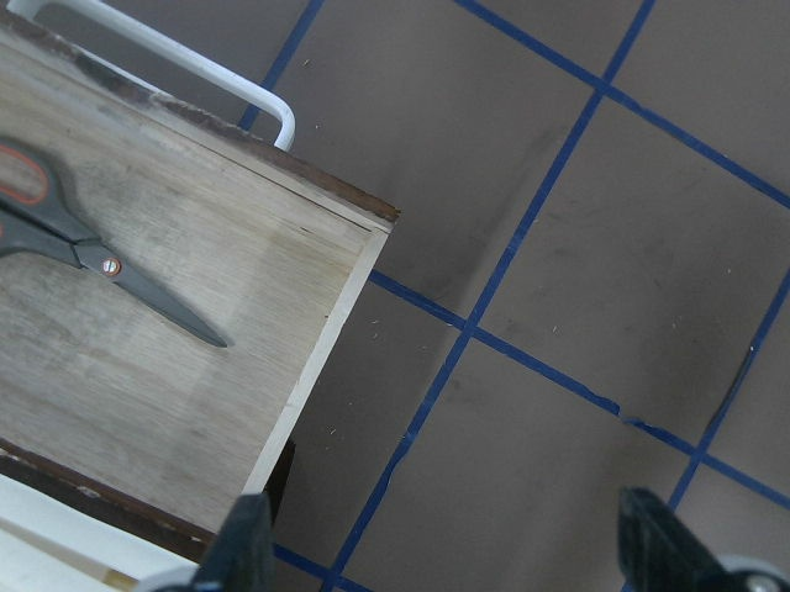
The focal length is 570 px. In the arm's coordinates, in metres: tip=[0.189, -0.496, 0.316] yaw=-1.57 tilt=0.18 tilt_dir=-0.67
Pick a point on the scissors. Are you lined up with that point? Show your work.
Scissors: pixel (37, 222)
Going straight down, the gripper lands at: (372, 382)
Gap right in the image ≈ -0.199 m
Gap up in the image ≈ 0.113 m
Image right, in the arm's axes = (cos(yaw), sin(yaw)) = (cos(-1.57), sin(-1.57)) = (0.001, -1.000)
Image up, in the arm's axes = (-sin(yaw), cos(yaw)) = (1.000, 0.001)
Move = gap right * image right + gap up * image up = -0.199 * (0.001, -1.000) + 0.113 * (1.000, 0.001) = (0.113, 0.199) m
New position = tip + move = (0.189, -0.496) + (0.113, 0.199) = (0.302, -0.297) m
Distance to move = sqrt(0.113^2 + 0.199^2) = 0.229 m
Lined up (within 0.02 m)? 0.229 >= 0.02, so no
